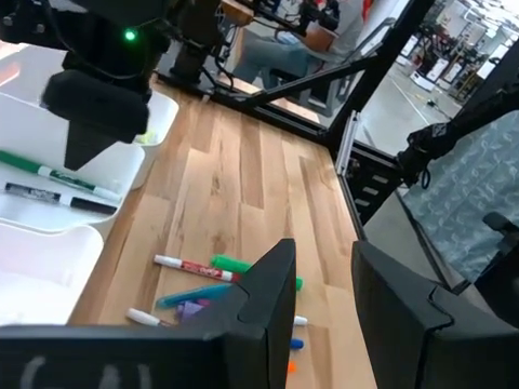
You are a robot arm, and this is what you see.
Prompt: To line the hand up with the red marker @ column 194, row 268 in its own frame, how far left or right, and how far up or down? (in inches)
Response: 5 in left / 6 in down

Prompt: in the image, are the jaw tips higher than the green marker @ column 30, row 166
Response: no

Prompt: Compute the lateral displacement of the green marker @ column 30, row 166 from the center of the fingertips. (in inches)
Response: 12 in left

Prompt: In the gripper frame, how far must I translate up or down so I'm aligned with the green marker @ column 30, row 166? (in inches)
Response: 2 in down

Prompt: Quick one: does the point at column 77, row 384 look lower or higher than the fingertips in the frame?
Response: lower

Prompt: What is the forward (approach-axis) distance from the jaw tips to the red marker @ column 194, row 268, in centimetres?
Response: 25 cm

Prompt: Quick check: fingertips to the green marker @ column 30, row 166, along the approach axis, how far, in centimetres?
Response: 28 cm

